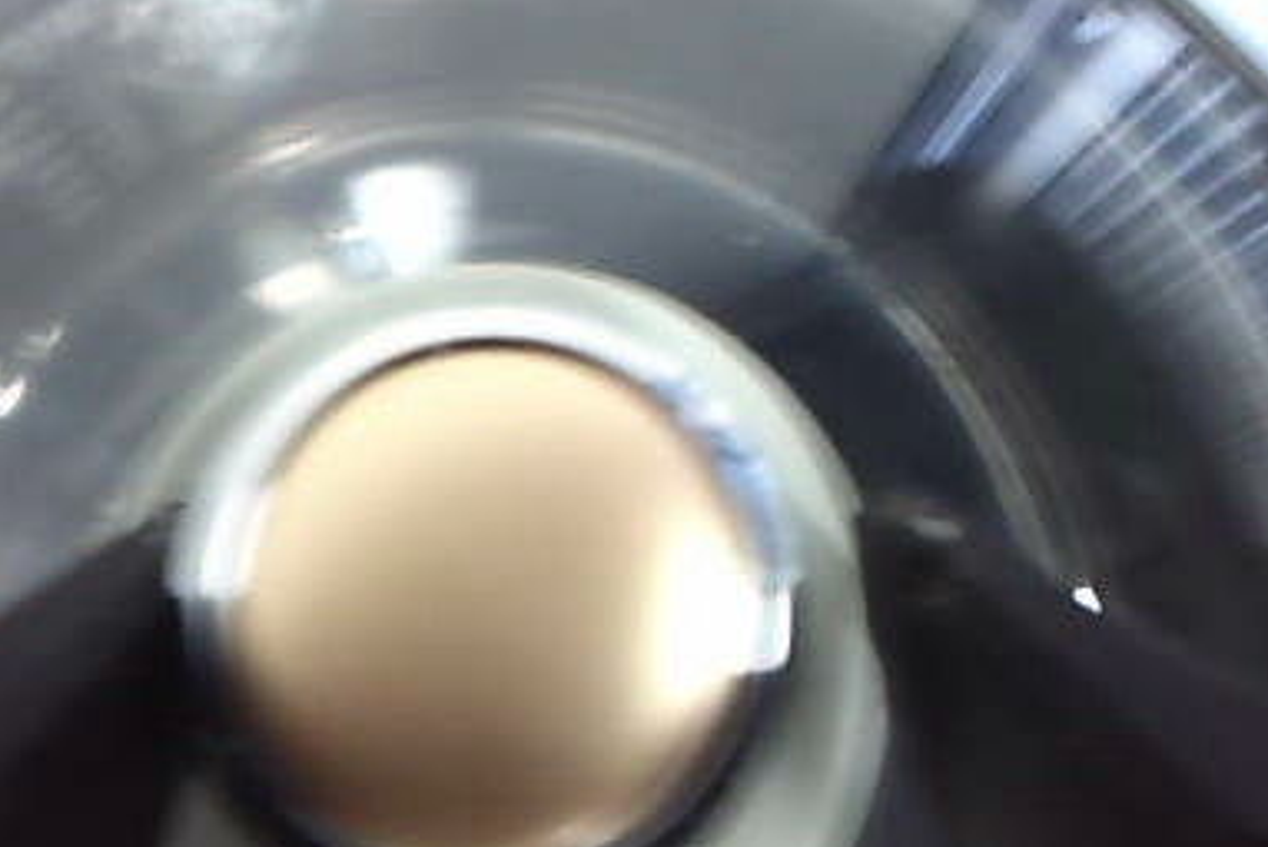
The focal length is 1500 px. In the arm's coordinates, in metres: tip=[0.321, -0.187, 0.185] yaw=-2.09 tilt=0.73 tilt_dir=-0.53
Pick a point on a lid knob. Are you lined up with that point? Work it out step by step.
Lid knob: pixel (499, 602)
Where the gripper would land if lowered vertically: (547, 535)
Error right in the image ≈ -0.004 m
Error up in the image ≈ -0.008 m
Image right, in the arm's axes = (cos(yaw), sin(yaw)) = (cos(-2.09), sin(-2.09)) = (-0.496, -0.868)
Image up, in the arm's axes = (-sin(yaw), cos(yaw)) = (0.868, -0.496)
Move = error right × image right + error up × image up = -0.004 × (-0.496, -0.868) + (-0.008) × (0.868, -0.496) = (-0.005, 0.007) m
New position = tip + move = (0.321, -0.187) + (-0.005, 0.007) = (0.316, -0.180) m
Distance to move = √((-0.005)² + 0.007²) = 0.009 m
Lined up (within 0.02 m)? 0.009 < 0.02, so yes
